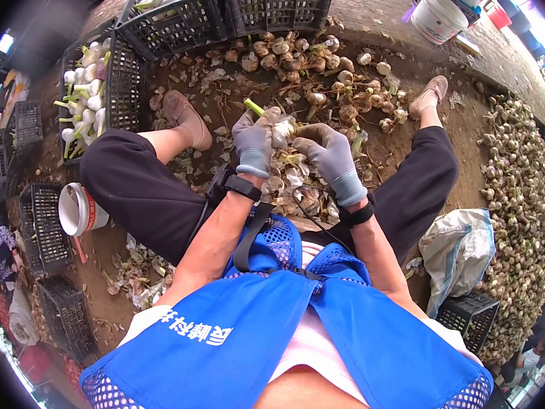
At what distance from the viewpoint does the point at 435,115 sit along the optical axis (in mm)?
478

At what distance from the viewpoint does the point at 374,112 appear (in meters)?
0.603

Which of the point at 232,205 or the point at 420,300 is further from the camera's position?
the point at 420,300

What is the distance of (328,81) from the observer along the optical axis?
0.597 metres

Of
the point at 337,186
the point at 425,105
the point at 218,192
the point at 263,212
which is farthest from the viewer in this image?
the point at 425,105

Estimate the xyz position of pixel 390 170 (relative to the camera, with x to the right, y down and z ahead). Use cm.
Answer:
(40.5, -11.6, 64.2)

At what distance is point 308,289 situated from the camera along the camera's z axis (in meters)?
0.165

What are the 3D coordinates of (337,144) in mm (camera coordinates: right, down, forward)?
(97, -90, 298)

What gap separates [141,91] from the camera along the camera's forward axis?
22.08 inches

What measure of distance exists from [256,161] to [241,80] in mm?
433

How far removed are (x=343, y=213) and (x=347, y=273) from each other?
0.098m

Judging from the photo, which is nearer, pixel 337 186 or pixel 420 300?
pixel 337 186

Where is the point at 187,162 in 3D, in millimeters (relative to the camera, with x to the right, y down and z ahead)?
(-291, -143, 669)

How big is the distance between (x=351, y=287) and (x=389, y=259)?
0.457 ft

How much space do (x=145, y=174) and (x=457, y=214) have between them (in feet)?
3.259

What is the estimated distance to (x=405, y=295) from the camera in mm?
273

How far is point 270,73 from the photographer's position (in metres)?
0.583

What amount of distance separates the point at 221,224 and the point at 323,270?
169 millimetres

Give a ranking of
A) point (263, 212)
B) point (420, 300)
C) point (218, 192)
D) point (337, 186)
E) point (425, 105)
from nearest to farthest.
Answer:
1. point (337, 186)
2. point (218, 192)
3. point (263, 212)
4. point (425, 105)
5. point (420, 300)

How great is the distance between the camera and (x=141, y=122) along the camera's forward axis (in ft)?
1.972

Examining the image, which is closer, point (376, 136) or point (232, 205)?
point (232, 205)

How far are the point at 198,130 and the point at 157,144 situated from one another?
0.213 metres

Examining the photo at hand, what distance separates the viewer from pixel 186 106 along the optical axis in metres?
0.554
